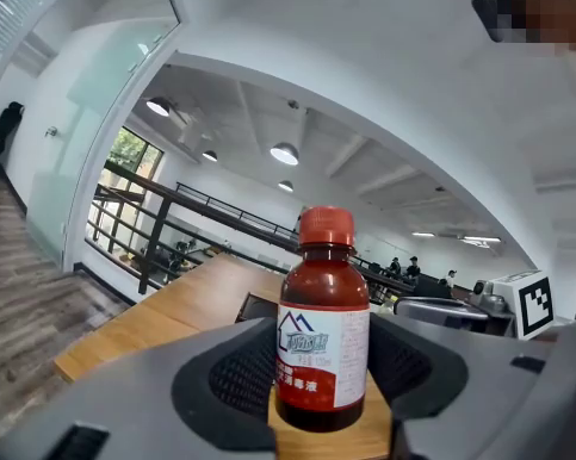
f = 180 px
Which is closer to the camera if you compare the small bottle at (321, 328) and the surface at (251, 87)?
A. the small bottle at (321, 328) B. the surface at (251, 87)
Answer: A. the small bottle at (321, 328)
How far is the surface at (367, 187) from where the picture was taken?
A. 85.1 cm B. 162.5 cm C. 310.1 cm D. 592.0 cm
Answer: D. 592.0 cm
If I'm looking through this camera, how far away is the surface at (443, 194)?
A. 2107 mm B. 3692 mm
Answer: B. 3692 mm
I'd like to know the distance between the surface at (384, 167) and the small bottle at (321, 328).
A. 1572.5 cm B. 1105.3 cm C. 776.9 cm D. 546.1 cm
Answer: D. 546.1 cm
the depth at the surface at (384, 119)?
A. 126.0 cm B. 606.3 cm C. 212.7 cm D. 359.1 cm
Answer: A. 126.0 cm
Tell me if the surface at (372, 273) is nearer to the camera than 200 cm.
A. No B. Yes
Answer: B. Yes
